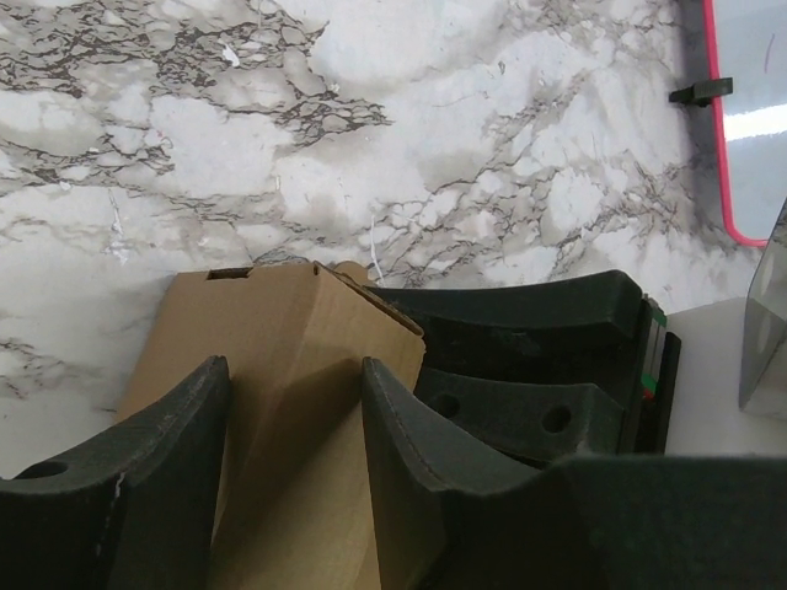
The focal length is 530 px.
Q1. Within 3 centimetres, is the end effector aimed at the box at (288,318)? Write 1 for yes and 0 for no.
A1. 1

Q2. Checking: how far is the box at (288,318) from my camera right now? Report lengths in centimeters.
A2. Approx. 13.9 centimetres

